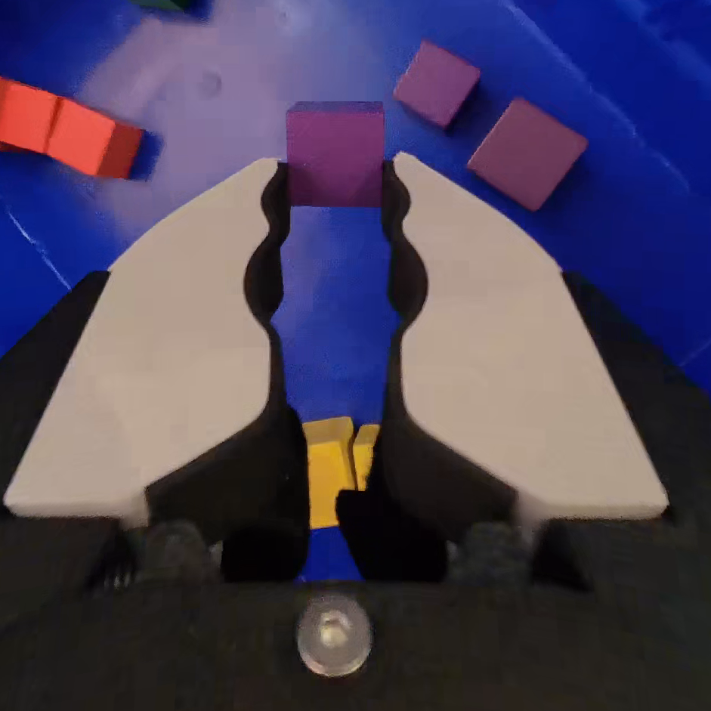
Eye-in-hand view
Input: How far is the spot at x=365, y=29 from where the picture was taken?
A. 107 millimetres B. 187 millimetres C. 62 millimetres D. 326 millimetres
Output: B
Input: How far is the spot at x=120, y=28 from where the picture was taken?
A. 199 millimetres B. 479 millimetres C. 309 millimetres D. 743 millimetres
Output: A
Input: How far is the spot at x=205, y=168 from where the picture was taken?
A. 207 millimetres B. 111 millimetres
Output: A
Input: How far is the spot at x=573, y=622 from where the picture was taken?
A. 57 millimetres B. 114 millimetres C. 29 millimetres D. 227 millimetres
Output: A
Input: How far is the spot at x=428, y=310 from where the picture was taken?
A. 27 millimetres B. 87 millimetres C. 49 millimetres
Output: B
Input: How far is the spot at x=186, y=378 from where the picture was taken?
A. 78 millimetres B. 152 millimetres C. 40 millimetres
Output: A
